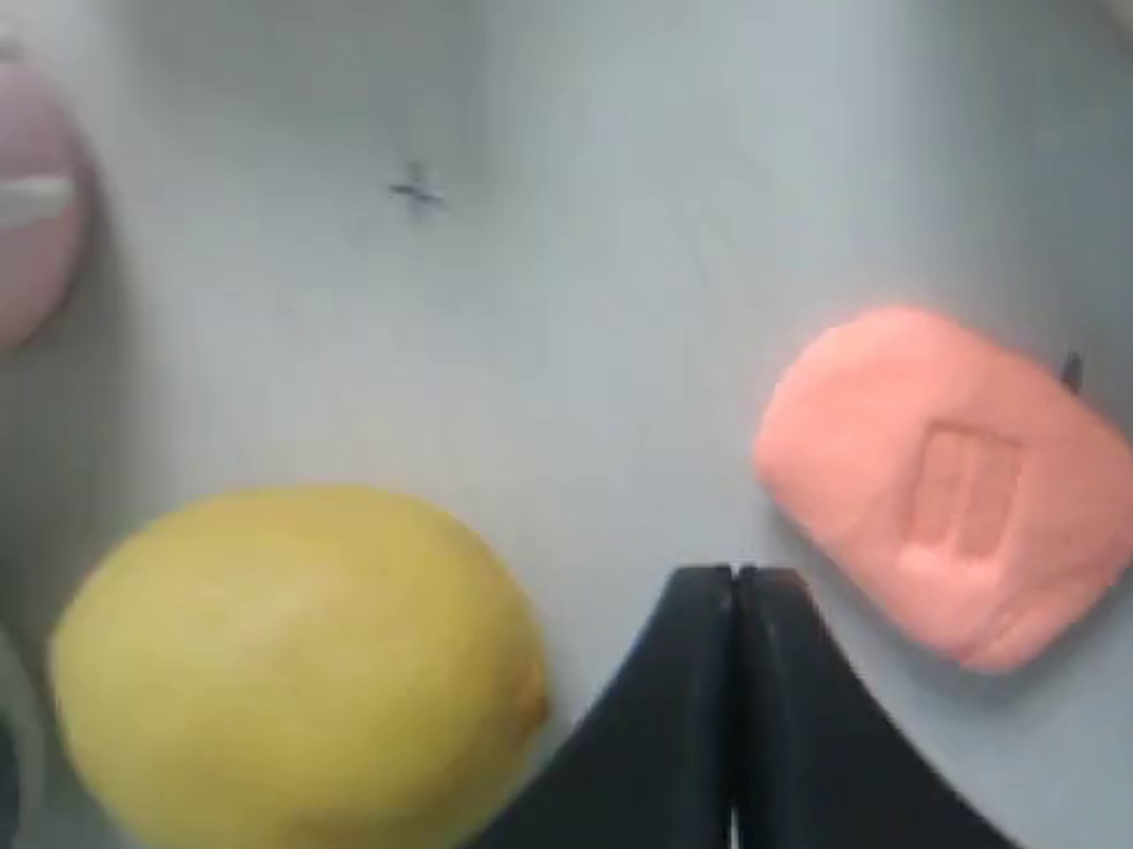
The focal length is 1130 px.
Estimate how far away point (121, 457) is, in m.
0.197
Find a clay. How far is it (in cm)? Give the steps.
Pixel: (965, 492)
Edge pixels: (820, 341), (1087, 608)
Size in pixels = √((1087 − 820)² + (608 − 341)²) = 378 px
Actual size ≈ 5.6 cm
Depth = focal length × actual size / size in pixels = 1130 × 5.6 / 378 = 16.7 cm
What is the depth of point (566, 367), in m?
0.181
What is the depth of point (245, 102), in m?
0.176
